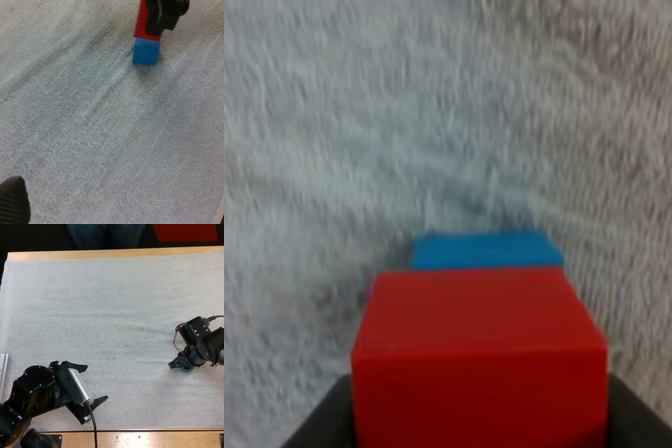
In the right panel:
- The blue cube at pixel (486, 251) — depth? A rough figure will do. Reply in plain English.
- From the look of it, the blue cube at pixel (486, 251) is 7 in from the camera.
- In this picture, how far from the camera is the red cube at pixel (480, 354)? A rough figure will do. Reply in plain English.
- The estimated depth of the red cube at pixel (480, 354) from the camera is 4 in.
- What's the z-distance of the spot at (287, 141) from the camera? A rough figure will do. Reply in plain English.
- The camera is separated from the spot at (287, 141) by 7 in.
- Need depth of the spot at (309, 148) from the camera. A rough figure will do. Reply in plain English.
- Measured from the camera, the spot at (309, 148) is 7 in away.
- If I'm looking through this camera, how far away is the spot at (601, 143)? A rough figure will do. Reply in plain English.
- The camera depth at the spot at (601, 143) is 7 in.
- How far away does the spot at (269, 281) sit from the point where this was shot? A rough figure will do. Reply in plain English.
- The estimated depth of the spot at (269, 281) from the camera is 7 in.
